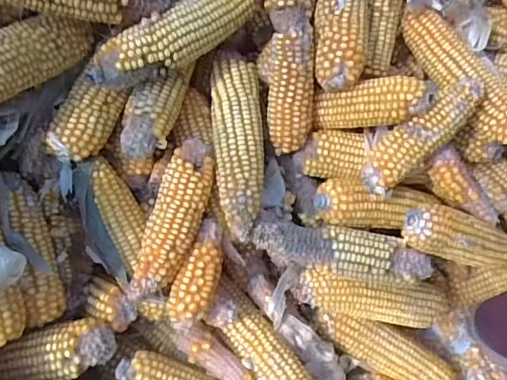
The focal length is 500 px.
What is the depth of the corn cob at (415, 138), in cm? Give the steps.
Opposite edges: (363, 183), (478, 82)
Physical size ≈ 14.5 cm
Size in the image = √((478 - 363)² + (183 - 82)²) = 153 px
Depth = focal length · physical size / size in the image = 500 · 14.5 / 153 = 47.4 cm
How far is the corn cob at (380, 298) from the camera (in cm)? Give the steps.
Opposite edges: (295, 288), (449, 309)
Physical size ≈ 16.0 cm
Size in the image = √((449 - 295)² + (309 - 288)²) = 155 px
Depth = focal length · physical size / size in the image = 500 · 16.0 / 155 = 51.6 cm
